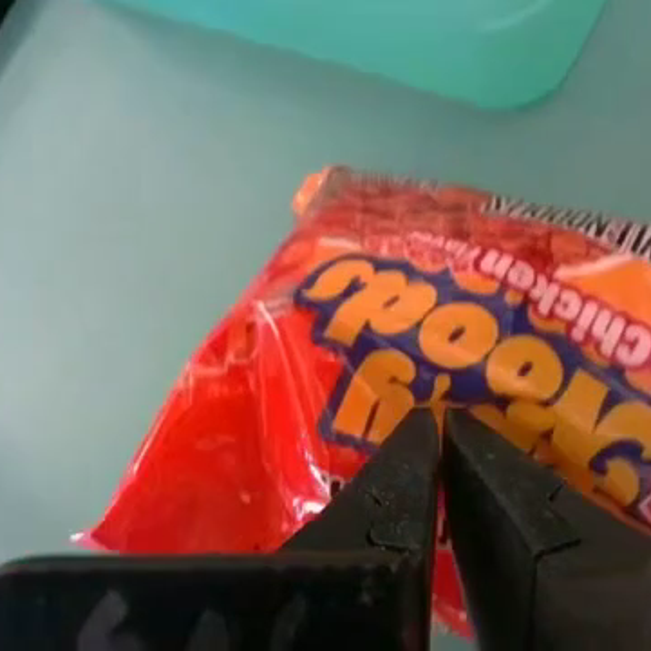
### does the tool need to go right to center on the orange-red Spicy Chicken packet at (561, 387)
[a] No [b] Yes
[b]

